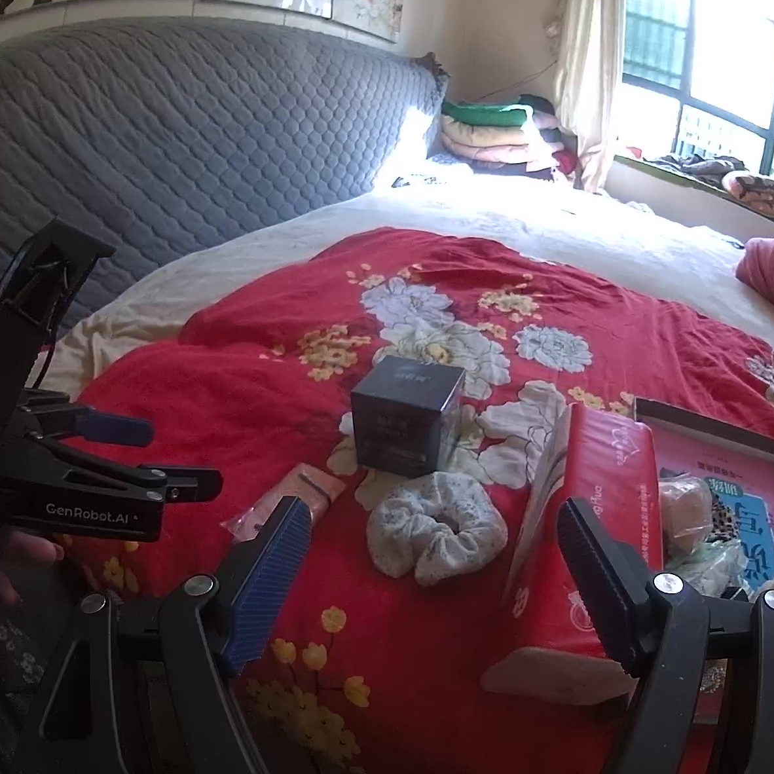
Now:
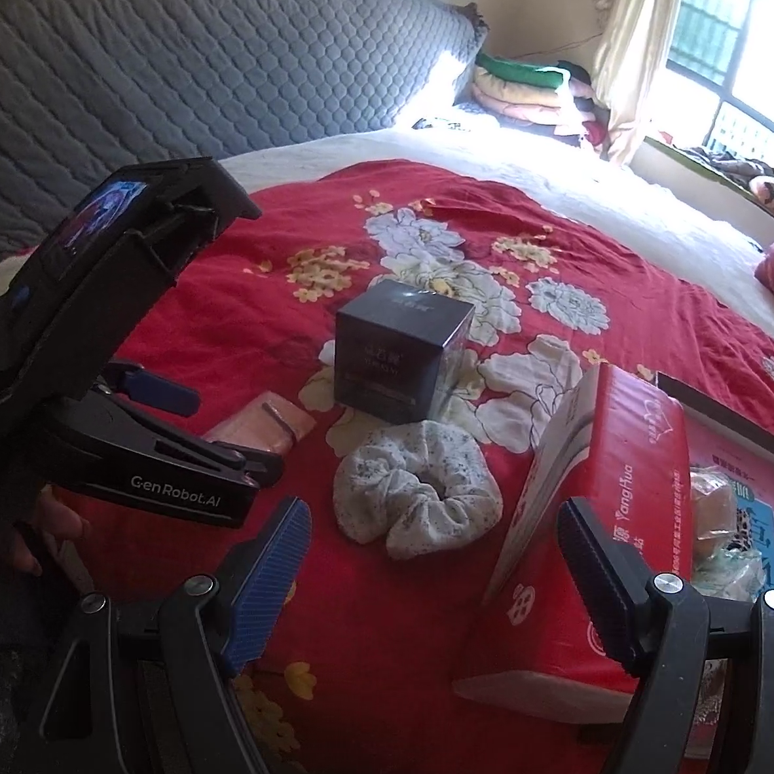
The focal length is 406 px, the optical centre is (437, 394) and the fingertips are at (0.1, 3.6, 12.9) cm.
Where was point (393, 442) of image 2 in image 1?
[411, 493]
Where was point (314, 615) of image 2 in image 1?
[362, 637]
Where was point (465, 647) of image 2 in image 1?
[488, 649]
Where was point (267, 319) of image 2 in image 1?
[289, 400]
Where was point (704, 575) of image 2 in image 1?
[687, 567]
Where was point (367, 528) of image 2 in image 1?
[397, 563]
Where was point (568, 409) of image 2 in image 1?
[550, 447]
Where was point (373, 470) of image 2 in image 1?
[397, 517]
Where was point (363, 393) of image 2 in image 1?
[381, 455]
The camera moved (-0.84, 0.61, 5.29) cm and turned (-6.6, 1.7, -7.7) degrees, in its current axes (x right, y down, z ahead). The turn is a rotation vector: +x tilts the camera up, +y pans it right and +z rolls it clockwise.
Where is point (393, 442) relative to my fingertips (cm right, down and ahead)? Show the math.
Match in image 1: (411, 493)
Lens distortion: small
Corrected for the turn = (411, 493) rotated by (6.6, -1.7, 7.7) degrees = (390, 440)
Shift in x = 390 - 393 = -3 px, too small to triangulate
Estimated depth ≈ 25.2 cm
Right of the camera = (x - centre x) * depth / focal length = (393 - 437) * 25.2 / 406 = -2.7 cm
Down from the camera = (y - centre y) * depth / focal length = (442 - 394) * 25.2 / 406 = 3.0 cm
Offset = (right, down, depth) - fingertips = (-2.7, 3.0, 25.2) - (0.1, 3.6, 12.9) = (-2.8, -0.6, 12.3) cm
Is that point where the fingertips would close? no
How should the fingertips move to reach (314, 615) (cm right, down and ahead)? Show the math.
Match in image 1: (362, 637)
Lens distortion: too large to triangulate
Estimated depth ≈ 17.2 cm
Right of the camera ≈ -6.1 cm
Down from the camera ≈ 10.9 cm
Offset = (right, down, depth) - fingertips = (-6.1, 10.9, 17.2) - (0.1, 3.6, 12.9) = (-6.2, 7.3, 4.3) cm
Is that point where the fingertips would close? no
